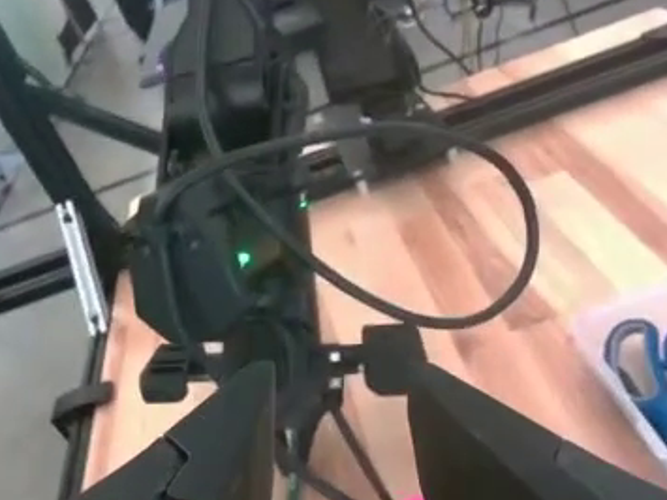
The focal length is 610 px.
closer to viewer point 10,425 vs point 403,358:
Point 403,358.
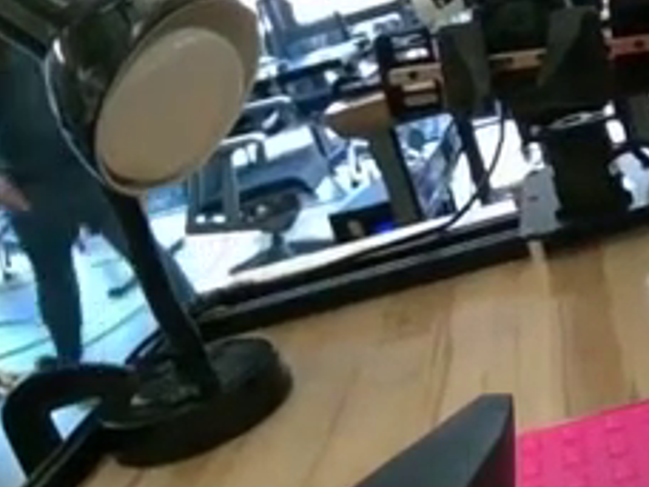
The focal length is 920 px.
closer to viewer point 590,388 vs point 414,266:
Point 590,388.
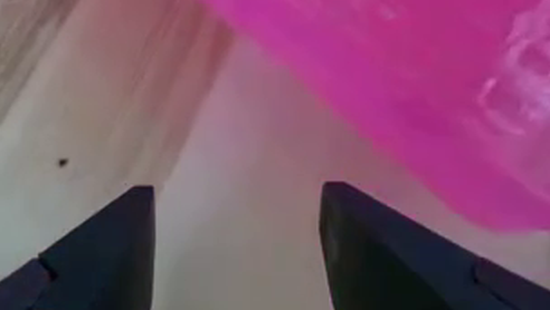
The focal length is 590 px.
closer to viewer point 353,247 vs point 241,267:
Point 353,247.
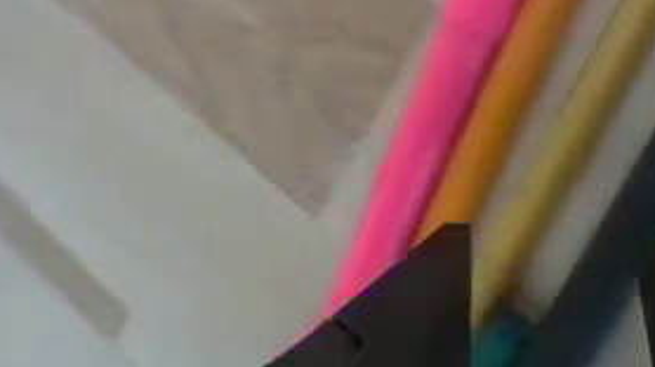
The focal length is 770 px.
closer to viewer point 434,259 vs point 538,121:
Point 434,259.
